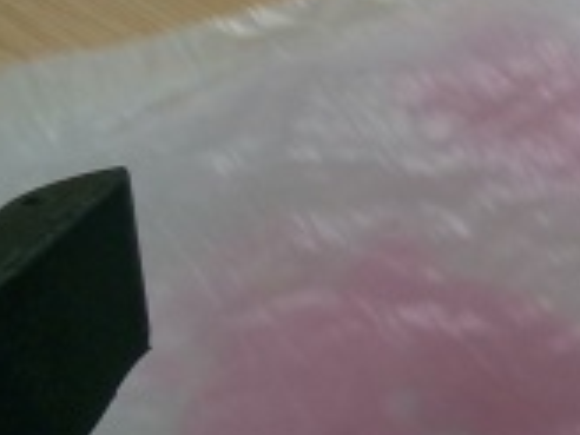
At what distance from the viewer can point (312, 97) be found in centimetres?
21.1

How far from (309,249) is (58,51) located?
9.3 cm

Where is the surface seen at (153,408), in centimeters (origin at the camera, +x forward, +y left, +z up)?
(18.1, 2.8, -4.1)

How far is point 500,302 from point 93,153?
0.361ft

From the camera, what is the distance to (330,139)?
20.5cm

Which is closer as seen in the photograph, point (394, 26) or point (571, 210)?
point (571, 210)

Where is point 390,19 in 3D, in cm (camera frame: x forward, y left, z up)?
(22.0, -2.9, 5.8)

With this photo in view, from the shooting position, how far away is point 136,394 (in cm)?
18.3

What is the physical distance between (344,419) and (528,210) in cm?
6.8

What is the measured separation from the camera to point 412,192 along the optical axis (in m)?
0.195

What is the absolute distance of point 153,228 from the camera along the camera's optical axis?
0.200 metres

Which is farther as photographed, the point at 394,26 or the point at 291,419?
the point at 394,26

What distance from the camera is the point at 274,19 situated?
22.4 centimetres

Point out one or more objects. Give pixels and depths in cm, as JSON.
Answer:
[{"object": "bag", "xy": [532, 79], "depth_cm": 20.6}]

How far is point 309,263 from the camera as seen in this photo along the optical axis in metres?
0.191

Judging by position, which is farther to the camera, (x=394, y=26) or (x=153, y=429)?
(x=394, y=26)

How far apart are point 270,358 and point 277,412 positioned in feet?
0.039

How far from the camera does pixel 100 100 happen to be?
8.55 inches
